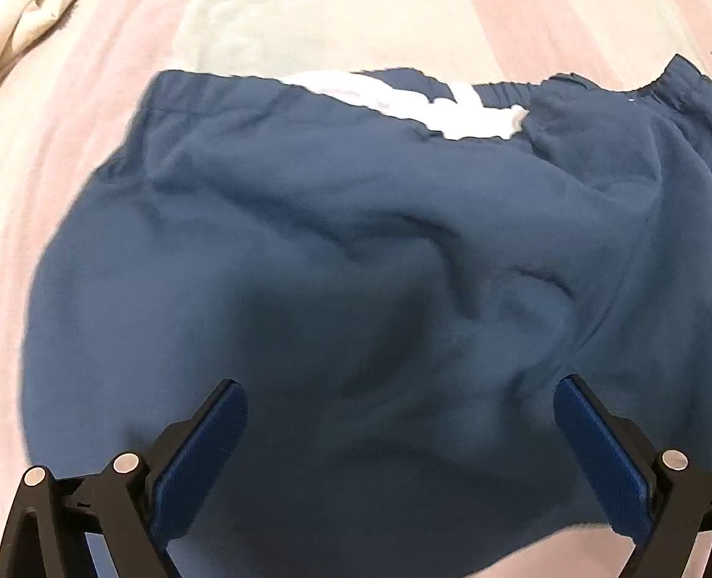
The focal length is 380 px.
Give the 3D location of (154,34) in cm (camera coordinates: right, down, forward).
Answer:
(-20.3, -24.0, 26.5)

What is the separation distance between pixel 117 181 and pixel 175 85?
72 mm

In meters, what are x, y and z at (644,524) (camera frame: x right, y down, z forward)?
(0.054, 0.047, 0.046)

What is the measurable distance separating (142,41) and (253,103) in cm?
21.8

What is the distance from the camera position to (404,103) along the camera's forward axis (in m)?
0.22

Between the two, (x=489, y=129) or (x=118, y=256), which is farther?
(x=489, y=129)

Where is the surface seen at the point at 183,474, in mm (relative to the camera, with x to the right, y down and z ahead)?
(-40, 41, 71)

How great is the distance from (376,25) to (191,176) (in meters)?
0.22

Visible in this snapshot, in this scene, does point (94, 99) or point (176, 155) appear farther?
point (94, 99)

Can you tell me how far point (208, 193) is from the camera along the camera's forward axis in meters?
0.18

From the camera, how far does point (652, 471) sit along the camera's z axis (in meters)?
0.06

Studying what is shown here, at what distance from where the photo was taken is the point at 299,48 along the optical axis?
0.848 ft

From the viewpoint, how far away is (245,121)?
180mm

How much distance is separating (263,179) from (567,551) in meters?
0.26

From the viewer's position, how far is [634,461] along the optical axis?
5.8 cm

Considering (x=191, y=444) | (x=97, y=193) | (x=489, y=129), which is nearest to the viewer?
(x=191, y=444)

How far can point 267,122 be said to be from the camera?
0.18 meters

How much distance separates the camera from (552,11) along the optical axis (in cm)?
29.2

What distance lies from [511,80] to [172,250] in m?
0.28

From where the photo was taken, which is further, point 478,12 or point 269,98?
point 478,12

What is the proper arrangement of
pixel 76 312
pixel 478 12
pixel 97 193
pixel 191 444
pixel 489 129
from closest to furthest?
pixel 191 444
pixel 76 312
pixel 97 193
pixel 489 129
pixel 478 12

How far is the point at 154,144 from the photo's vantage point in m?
0.20

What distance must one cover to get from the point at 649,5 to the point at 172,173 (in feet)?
2.21
